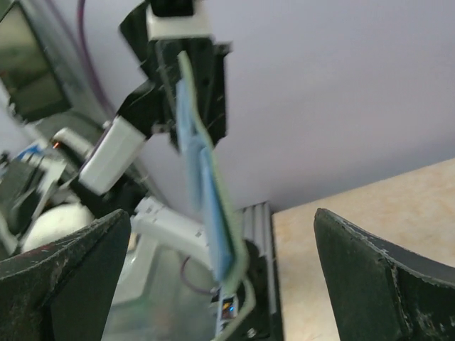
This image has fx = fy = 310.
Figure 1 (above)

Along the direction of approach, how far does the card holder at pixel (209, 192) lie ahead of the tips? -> Approximately 0.033m.
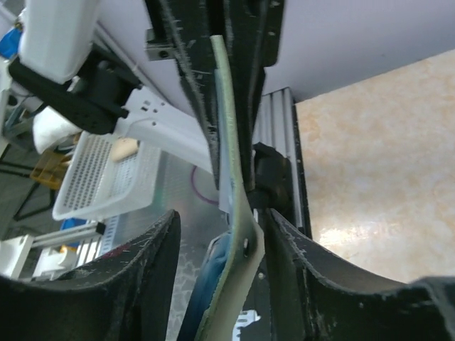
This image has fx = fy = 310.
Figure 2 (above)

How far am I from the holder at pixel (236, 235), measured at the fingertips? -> Approximately 0.052m.
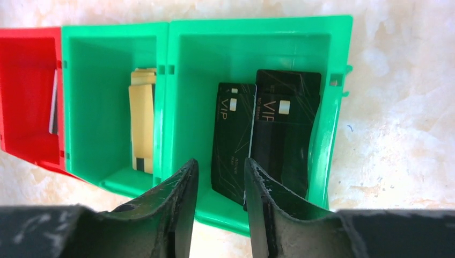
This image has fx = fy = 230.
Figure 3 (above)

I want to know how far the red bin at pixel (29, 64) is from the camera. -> Approximately 0.284m.
